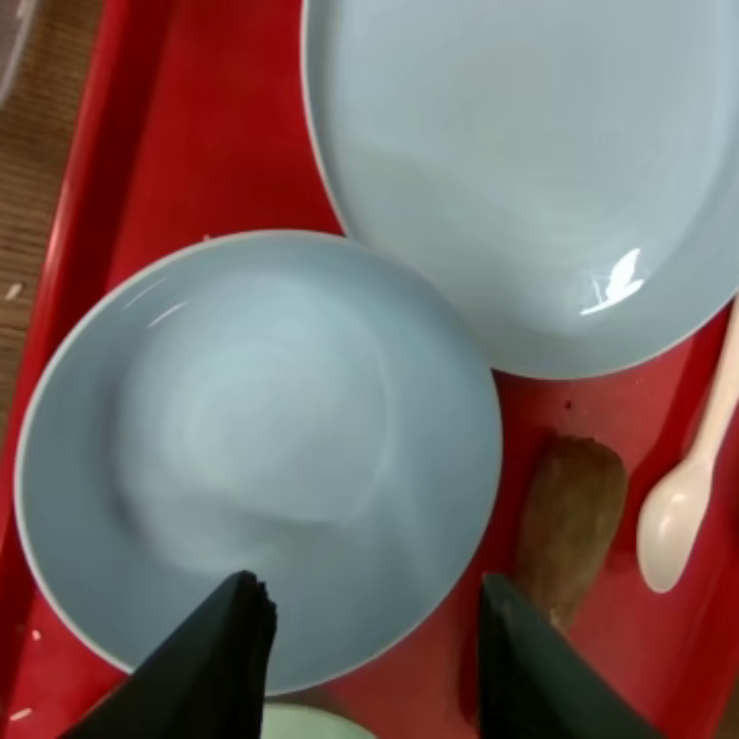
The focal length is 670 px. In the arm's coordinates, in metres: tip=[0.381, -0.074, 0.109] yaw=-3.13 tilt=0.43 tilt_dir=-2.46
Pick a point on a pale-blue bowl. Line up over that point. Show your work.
Pale-blue bowl: pixel (230, 452)
Going straight down, the gripper lands at: (242, 413)
Error right in the image ≈ -0.003 m
Error up in the image ≈ -0.012 m
Image right, in the arm's axes = (cos(yaw), sin(yaw)) = (cos(-3.13), sin(-3.13)) = (-1.000, -0.012)
Image up, in the arm's axes = (-sin(yaw), cos(yaw)) = (0.012, -1.000)
Move = error right · image right + error up · image up = -0.003 · (-1.000, -0.012) + (-0.012) · (0.012, -1.000) = (0.003, 0.012) m
Goal = tip + move = (0.381, -0.074) + (0.003, 0.012) = (0.384, -0.062) m
Distance to move = √(0.003² + 0.012²) = 0.012 m
Lined up before the move (within 0.02 m)? 0.012 < 0.02, so yes
